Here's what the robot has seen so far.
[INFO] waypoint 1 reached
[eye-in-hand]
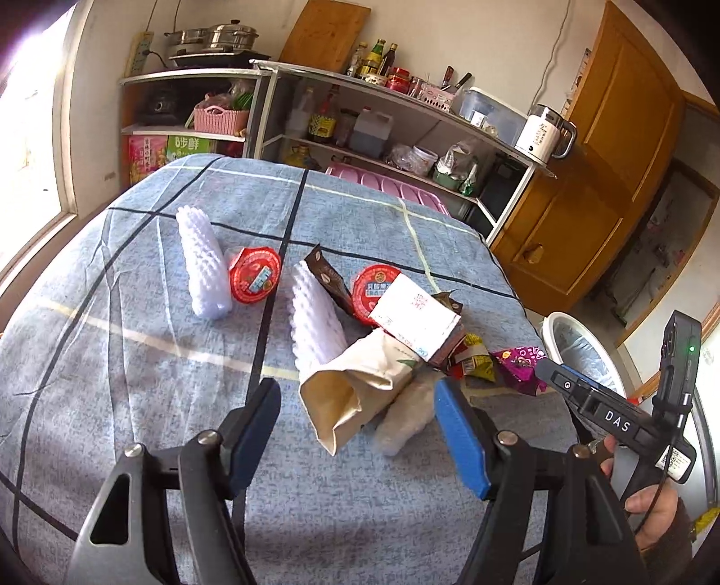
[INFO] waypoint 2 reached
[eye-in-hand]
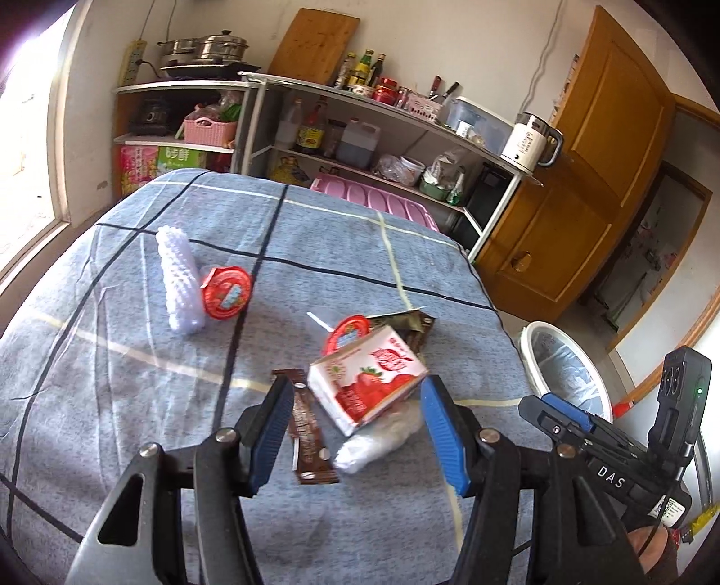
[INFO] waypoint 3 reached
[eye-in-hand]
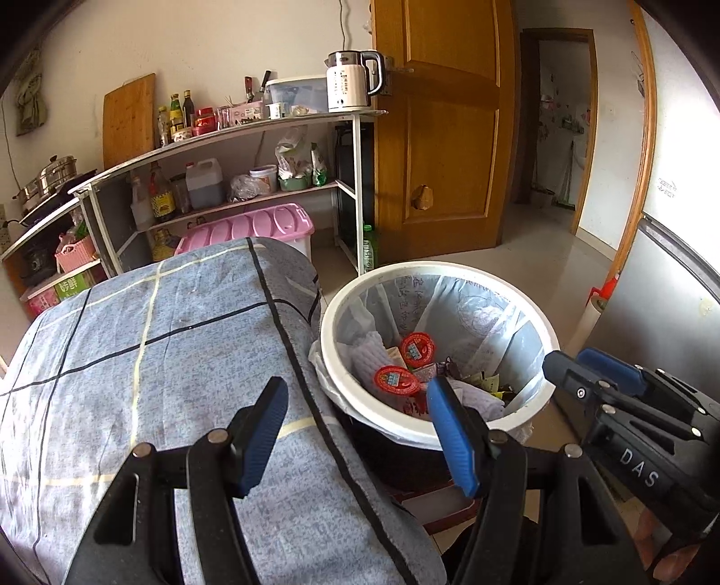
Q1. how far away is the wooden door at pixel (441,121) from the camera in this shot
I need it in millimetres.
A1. 971 mm

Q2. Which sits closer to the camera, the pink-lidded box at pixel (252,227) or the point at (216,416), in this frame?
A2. the point at (216,416)

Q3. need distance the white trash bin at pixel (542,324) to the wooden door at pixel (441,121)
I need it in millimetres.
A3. 1124 mm

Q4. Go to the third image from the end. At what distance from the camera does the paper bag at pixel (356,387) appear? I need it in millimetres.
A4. 139 mm

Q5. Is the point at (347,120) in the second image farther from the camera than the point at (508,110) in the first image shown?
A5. yes

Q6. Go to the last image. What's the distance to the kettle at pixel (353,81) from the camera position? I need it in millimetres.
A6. 671 mm

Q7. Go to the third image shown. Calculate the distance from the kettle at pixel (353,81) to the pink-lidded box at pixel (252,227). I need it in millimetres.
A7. 661 mm

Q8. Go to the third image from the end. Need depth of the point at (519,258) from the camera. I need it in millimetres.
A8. 1233 mm

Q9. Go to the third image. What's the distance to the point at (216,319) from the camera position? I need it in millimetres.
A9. 274 mm

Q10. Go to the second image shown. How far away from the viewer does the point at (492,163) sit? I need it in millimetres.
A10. 1193 mm

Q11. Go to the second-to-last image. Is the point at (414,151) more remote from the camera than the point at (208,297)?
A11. yes

